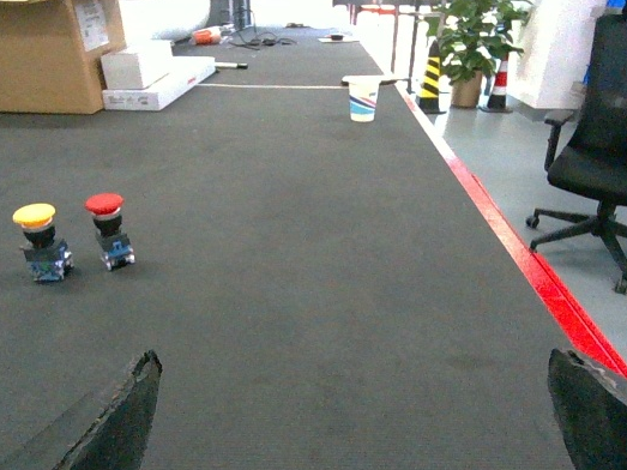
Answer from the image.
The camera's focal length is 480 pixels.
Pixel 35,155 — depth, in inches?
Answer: It's roughly 35.0 in from the lens.
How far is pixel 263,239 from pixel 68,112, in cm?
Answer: Roughly 77.6 cm.
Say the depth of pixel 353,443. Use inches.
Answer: Around 13.2 in.
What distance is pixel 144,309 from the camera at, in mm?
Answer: Looks like 469 mm.
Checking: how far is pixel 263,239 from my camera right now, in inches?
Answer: 24.1 in, roughly.
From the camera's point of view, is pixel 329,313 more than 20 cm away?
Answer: Yes.
